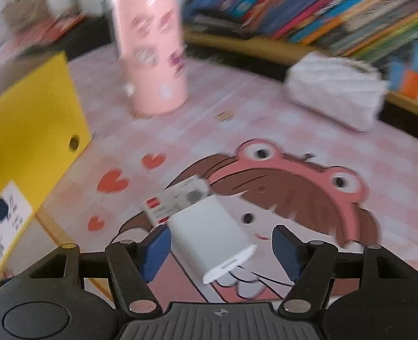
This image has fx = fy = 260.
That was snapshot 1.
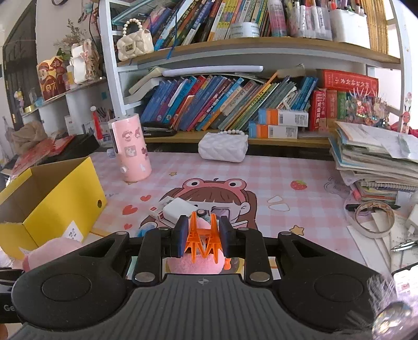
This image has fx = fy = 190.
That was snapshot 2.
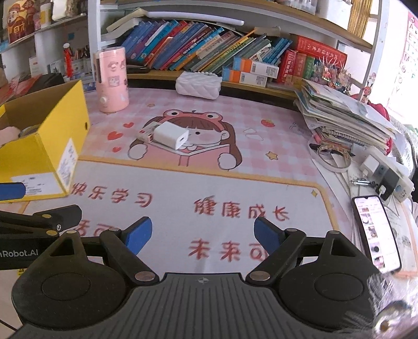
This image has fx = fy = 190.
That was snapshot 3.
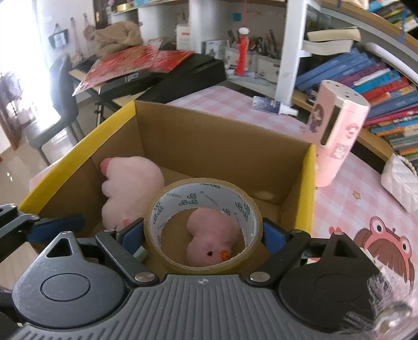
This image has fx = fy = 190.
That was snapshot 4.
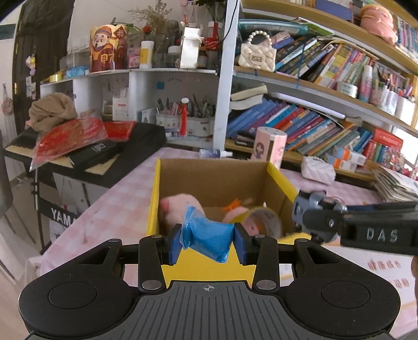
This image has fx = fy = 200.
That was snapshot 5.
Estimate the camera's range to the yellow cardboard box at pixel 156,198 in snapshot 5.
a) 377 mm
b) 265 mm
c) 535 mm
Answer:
b
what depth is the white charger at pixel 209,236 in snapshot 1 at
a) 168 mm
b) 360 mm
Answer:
a
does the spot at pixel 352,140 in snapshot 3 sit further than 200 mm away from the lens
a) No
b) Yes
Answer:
b
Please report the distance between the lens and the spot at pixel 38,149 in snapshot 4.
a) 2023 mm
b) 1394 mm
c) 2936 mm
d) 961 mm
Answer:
d
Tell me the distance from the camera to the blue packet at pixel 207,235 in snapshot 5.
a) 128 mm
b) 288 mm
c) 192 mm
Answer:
a
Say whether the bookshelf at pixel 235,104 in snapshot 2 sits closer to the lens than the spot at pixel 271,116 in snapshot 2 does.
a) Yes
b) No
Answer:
b
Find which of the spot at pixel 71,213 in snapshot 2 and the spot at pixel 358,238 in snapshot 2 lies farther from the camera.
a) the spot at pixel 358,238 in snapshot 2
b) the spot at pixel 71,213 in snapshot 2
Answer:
b
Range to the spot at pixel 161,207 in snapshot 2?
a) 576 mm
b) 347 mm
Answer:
b
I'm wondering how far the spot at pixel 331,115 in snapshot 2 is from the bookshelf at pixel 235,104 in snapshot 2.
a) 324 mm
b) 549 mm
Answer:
a
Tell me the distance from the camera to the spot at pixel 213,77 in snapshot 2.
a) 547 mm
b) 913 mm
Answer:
a
